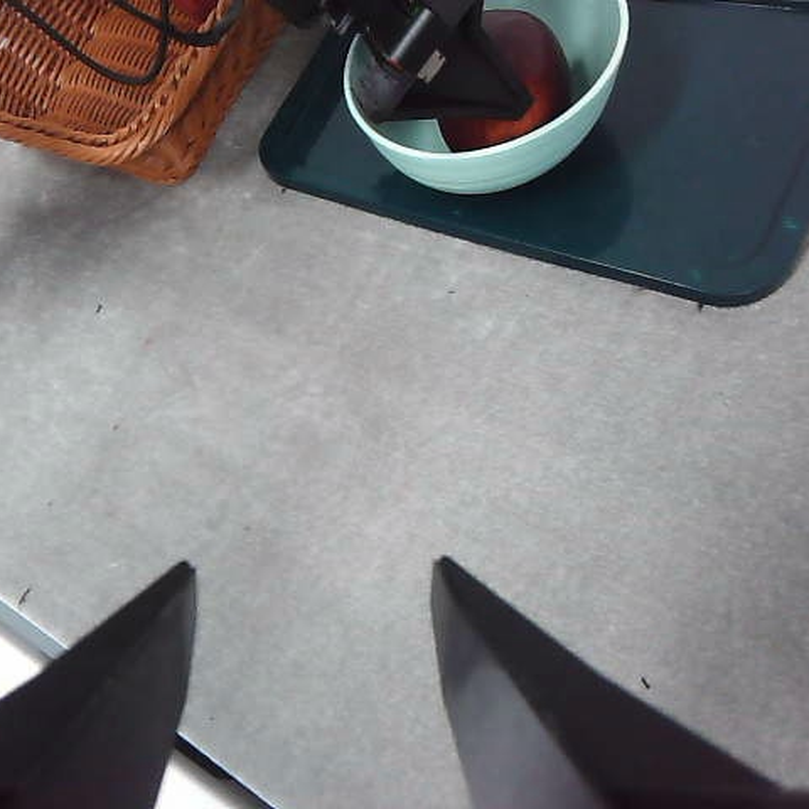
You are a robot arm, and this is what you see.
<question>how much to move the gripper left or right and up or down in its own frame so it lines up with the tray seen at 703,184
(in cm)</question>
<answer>16.7 cm to the right; 4.1 cm up</answer>
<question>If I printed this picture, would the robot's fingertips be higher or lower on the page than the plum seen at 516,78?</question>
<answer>lower</answer>
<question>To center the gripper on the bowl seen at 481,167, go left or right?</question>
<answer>right</answer>
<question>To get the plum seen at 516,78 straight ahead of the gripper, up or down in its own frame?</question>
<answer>up</answer>
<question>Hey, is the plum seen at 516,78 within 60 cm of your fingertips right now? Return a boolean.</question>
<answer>true</answer>
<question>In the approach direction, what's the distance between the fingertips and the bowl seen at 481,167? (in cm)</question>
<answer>~22.2 cm</answer>
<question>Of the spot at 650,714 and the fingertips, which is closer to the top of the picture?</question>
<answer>the fingertips</answer>
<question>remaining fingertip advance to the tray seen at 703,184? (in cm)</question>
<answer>~23.2 cm</answer>
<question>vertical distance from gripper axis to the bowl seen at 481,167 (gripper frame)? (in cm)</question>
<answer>4.9 cm up</answer>
